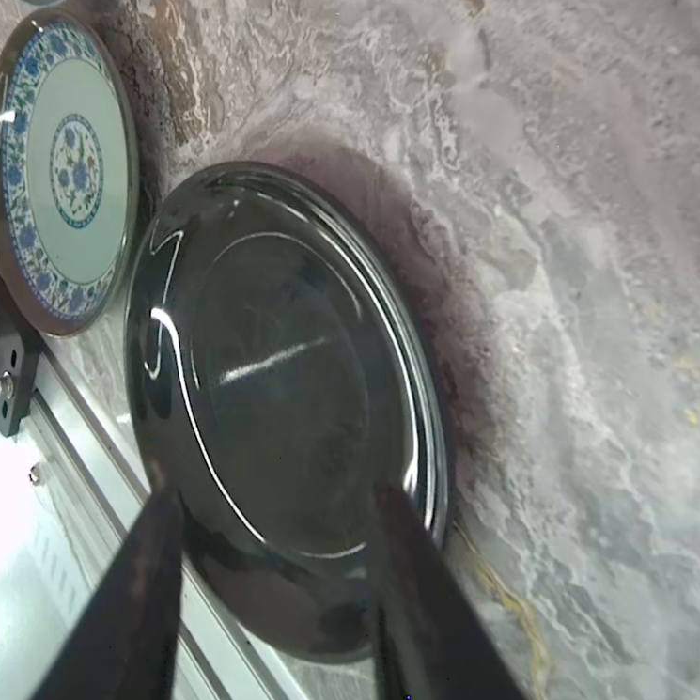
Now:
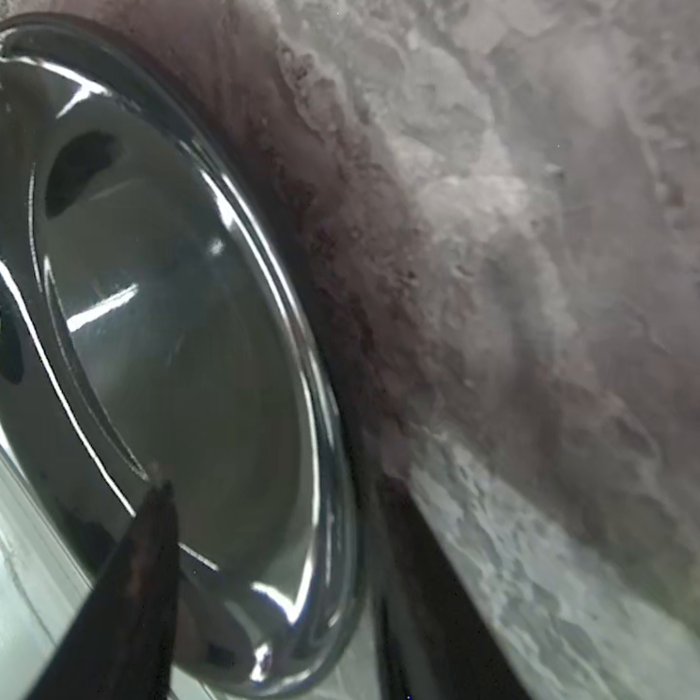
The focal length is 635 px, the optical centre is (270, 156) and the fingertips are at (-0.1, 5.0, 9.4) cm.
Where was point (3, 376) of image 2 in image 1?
[154, 411]
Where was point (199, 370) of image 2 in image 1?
[330, 409]
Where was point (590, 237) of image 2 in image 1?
[593, 330]
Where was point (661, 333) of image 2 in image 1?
[631, 386]
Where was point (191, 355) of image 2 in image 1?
[324, 398]
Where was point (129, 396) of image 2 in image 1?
[252, 435]
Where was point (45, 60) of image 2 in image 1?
[256, 189]
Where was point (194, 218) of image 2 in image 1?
[340, 304]
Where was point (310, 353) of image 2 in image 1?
[422, 393]
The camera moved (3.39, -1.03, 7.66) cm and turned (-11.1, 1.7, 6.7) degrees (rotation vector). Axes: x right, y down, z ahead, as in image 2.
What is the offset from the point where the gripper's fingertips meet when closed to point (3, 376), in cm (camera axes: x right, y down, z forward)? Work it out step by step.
In image 1: (154, 411)
Lens distortion: small
Corrected for the turn = (154, 411) rotated by (11.1, -1.7, -6.7) degrees = (164, 290)
Shift in x = 164 - 3 = 161 px
Pixels from centre = 164 - 270 = -106 px
Depth = (focal length * move right - pixels from centre * move ahead) / shift = (635 * 3.39 - (-106) * 7.66) / 161 = (2152.65 - (-811.96)) / 161 = 2964.61 / 161 = 18.4 cm
Right of the camera: about -7.8 cm
Down from the camera: about 6.0 cm
From the fingertips = (right, down, depth) - fingertips = (-7.8, 6.0, 18.4) - (-0.1, 5.0, 9.4) = (-7.7, 1.0, 9.0) cm
Between the fingers? no
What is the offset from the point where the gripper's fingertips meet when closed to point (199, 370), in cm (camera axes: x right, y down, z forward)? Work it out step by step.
In image 1: (330, 409)
Lens distortion: small
Corrected for the turn = (330, 409) rotated by (11.1, -1.7, -6.7) degrees = (329, 268)
Shift in x = 329 - 199 = 130 px
Pixels from centre = 329 - 270 = 59 px
Depth = (focal length * move right - pixels from centre * move ahead) / shift = (635 * 3.39 - 59 * 7.66) / 130 = (2152.65 - 451.94) / 130 = 1700.71 / 130 = 13.1 cm
Right of the camera: about -1.5 cm
Down from the camera: about 4.1 cm
From the fingertips = (right, down, depth) - fingertips = (-1.5, 4.1, 13.1) - (-0.1, 5.0, 9.4) = (-1.4, -0.9, 3.7) cm
Between the fingers? no
